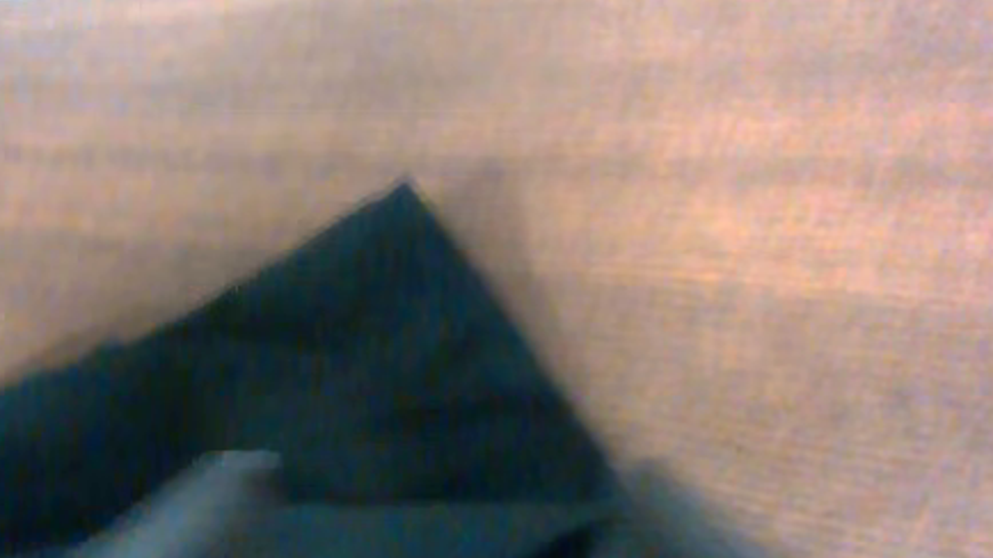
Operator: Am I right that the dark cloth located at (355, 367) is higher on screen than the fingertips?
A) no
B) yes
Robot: B
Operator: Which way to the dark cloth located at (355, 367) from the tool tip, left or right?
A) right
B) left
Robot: B
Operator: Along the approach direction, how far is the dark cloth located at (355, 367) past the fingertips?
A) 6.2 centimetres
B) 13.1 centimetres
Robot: B
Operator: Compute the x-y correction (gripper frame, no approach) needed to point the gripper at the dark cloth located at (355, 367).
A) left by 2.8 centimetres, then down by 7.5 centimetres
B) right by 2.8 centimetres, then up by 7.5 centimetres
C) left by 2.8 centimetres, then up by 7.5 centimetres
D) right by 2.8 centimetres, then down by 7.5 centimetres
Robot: A
